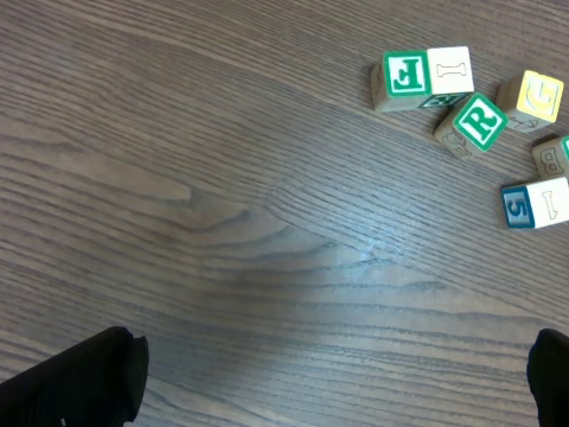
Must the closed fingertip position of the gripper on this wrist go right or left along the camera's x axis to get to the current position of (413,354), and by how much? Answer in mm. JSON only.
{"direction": "right", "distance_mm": 81}

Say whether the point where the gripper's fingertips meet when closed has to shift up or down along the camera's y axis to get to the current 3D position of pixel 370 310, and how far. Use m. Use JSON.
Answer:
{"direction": "down", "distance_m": 0.032}

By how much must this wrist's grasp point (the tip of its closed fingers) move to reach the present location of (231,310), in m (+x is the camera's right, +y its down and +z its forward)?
(-0.043, 0.029, 0.163)

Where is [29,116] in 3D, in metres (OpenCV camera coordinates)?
(-0.161, -0.061, 0.261)

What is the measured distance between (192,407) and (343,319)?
0.368 feet

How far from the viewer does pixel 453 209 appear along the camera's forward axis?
0.267 meters

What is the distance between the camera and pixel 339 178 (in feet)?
0.870

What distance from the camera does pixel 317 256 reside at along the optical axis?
261 mm

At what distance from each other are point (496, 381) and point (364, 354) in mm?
100

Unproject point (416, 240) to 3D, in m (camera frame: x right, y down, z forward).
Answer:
(0.094, 0.019, 0.265)

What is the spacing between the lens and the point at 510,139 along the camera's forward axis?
271 mm

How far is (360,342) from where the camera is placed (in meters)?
0.259

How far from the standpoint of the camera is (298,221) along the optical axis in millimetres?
262

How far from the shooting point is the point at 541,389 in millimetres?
79

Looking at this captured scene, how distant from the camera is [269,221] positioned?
0.859 ft

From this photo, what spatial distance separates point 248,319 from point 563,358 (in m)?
0.206

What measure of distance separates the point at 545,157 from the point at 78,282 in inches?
12.91

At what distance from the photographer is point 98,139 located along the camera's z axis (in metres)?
0.261

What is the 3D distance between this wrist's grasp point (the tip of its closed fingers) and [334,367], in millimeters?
179

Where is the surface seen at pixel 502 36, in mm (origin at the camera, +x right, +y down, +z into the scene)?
(165, -135, 276)

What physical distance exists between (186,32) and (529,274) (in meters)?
0.298

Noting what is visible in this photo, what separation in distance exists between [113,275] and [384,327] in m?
0.182
